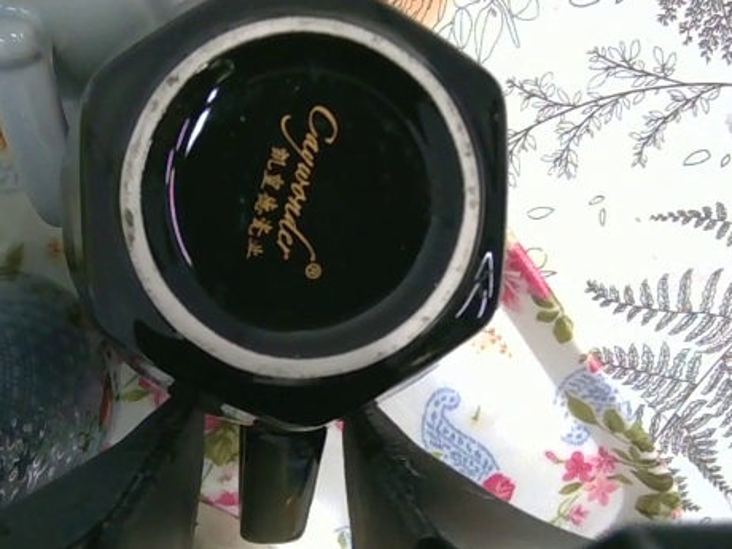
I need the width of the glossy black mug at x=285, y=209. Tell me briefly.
About 60 millimeters across.
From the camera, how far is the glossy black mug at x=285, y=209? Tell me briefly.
90 millimeters, roughly.
